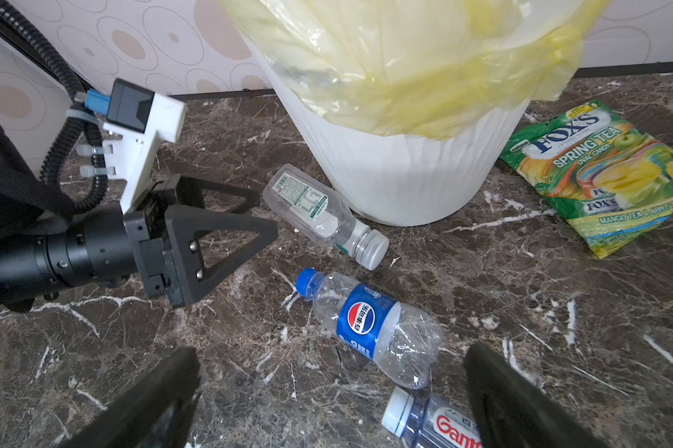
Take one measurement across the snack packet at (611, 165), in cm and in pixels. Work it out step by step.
Actual size ≈ 11.9 cm
Endpoints: (561, 215), (646, 133)
Size in the image = √((646 - 561)² + (215 - 133)²) = 118 px
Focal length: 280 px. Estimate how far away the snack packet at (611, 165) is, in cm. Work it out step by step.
Depth = focal length × actual size / size in the image = 280 × 11.9 / 118 = 28.2 cm
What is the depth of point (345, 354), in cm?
30.0
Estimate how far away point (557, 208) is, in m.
0.297
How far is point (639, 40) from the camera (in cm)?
35.6
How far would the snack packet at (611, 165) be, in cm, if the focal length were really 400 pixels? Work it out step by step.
Depth = focal length × actual size / size in the image = 400 × 11.9 / 118 = 40.3 cm
